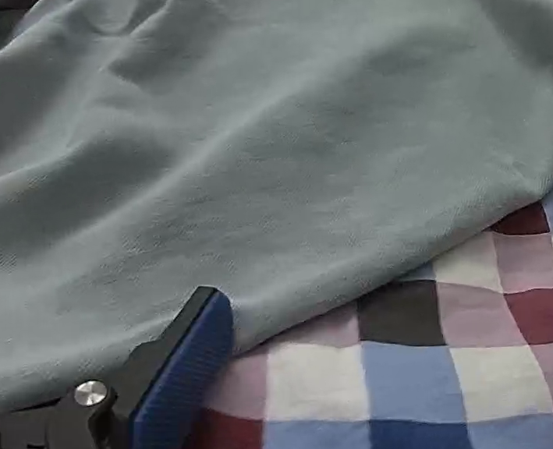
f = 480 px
Does pixel (355, 12) appear closer to the camera than pixel (260, 418) in this picture? (yes/no)

No.

distance from camera to pixel (19, 44)?

18.8 cm.

Estimate the real-world distance between pixel (260, 418) and pixel (19, 44).

18.6 cm.

What's the z-distance of pixel (402, 136) from the camera?

17.7 cm.

